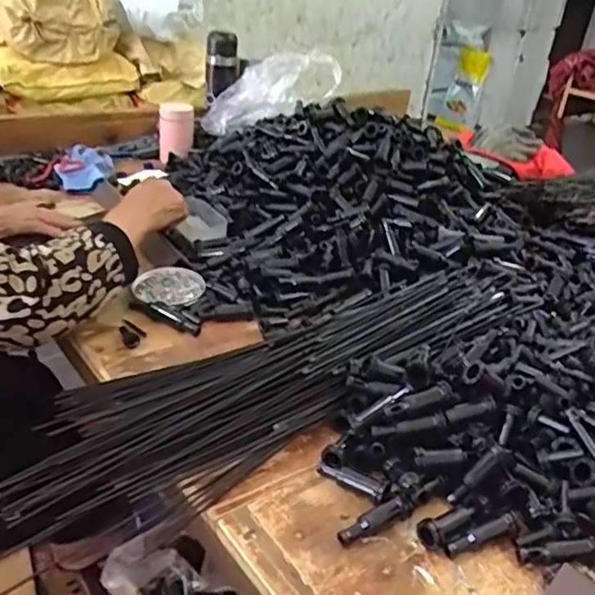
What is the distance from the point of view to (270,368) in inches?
25.22

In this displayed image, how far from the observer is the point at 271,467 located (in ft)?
1.881

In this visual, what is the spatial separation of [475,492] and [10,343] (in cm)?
47.1

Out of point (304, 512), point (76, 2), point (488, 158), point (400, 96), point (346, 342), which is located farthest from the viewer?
point (76, 2)

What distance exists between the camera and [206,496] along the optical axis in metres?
0.541

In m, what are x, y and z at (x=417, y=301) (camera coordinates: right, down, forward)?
(0.138, 0.005, 0.724)

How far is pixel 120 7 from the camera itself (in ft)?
6.847

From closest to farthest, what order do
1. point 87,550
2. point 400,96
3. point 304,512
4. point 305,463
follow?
point 304,512 → point 305,463 → point 87,550 → point 400,96

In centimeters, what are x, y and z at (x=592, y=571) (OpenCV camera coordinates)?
(23.5, 21.8, 50.1)

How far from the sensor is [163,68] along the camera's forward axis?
2200 mm

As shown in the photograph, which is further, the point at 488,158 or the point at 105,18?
the point at 105,18

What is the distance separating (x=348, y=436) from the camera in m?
0.588

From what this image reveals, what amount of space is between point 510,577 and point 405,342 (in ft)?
0.839

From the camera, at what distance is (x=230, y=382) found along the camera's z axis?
2.067 feet

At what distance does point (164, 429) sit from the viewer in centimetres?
57.7

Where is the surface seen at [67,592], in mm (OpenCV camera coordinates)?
(-447, 574, 1224)

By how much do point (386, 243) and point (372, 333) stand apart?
0.245 metres

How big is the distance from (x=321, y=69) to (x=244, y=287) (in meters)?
0.548

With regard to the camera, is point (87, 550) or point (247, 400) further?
point (87, 550)

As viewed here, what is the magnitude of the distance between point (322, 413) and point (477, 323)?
21.7 centimetres

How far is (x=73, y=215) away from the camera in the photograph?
102.0cm

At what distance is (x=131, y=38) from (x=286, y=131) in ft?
4.331

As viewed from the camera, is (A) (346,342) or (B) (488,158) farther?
(B) (488,158)
